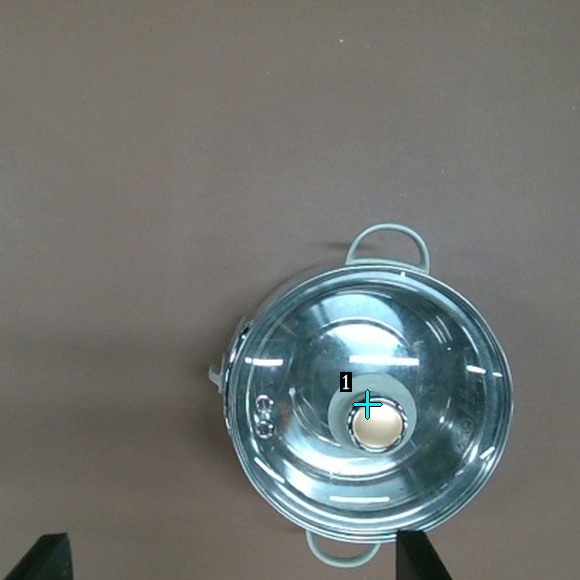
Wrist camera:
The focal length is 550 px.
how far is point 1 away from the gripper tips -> About 271 millimeters.
